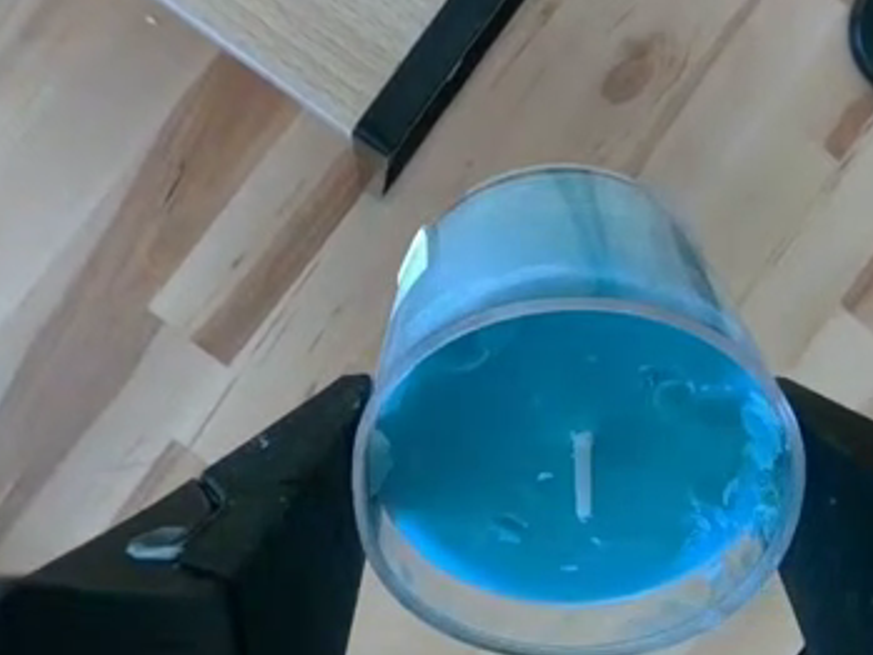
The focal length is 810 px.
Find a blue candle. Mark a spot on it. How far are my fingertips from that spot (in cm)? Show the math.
Where the fingertips would meet: at (560, 428), depth: about 11.0 cm
Blue candle: at (574, 413), depth: about 9.1 cm
Forward = object depth - fingertip depth = 9.1 - 11.0 = -1.9 cm
Right of the fingertips: about 0.0 cm
Down from the fingertips: about -0.5 cm
Straight-line distance = sqrt(forward^2 + right^2 + down^2) = sqrt((-1.9)^2 + 0.0^2 + (-0.5)^2) = 2.0 cm
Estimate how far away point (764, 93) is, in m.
0.400
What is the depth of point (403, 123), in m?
0.198
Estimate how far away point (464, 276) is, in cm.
9.2
